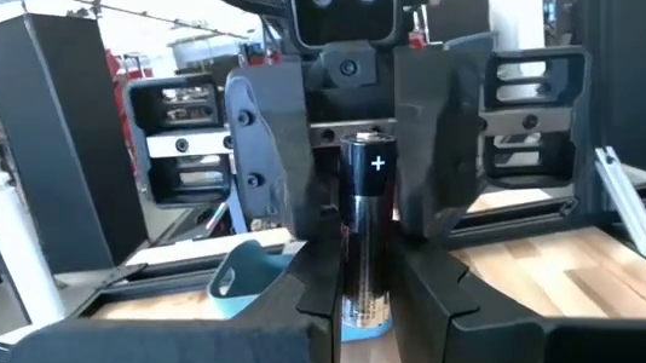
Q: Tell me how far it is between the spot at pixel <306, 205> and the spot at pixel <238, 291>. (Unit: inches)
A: Around 16.3 inches, point to point.
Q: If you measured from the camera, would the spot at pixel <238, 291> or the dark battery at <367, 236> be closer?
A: The dark battery at <367, 236> is in front.
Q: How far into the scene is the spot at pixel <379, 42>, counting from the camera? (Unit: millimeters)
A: Roughly 165 millimeters from the viewpoint.
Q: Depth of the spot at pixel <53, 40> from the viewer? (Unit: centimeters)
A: That's 257.1 centimeters.
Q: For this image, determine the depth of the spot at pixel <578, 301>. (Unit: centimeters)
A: Roughly 39.9 centimeters from the viewpoint.
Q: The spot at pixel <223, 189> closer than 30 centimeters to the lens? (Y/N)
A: Y
